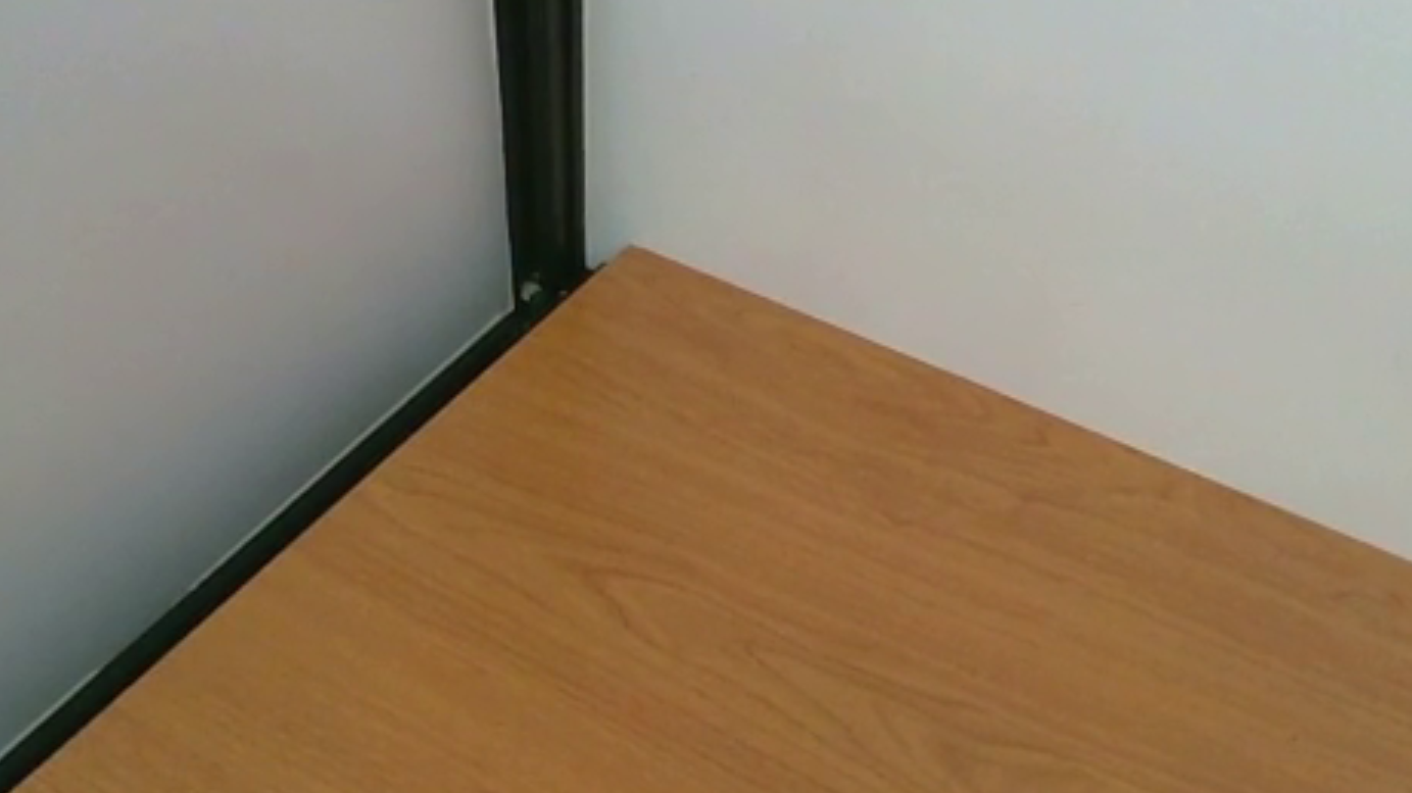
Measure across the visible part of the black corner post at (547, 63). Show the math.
True size ≈ 3.6 cm
Endpoints: (501, 64), (581, 63)
Apparent size = √((581 - 501)² + (64 - 63)²) = 80 px
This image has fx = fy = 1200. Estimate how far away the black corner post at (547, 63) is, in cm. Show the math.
Depth = focal length · true size / apparent size = 1200 · 3.6 / 80 = 54.0 cm
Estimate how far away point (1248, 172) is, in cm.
44.9
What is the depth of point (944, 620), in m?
0.471
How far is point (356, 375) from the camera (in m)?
0.559
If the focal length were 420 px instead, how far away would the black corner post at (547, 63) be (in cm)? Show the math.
Depth = focal length · true size / apparent size = 420 · 3.6 / 80 = 18.9 cm
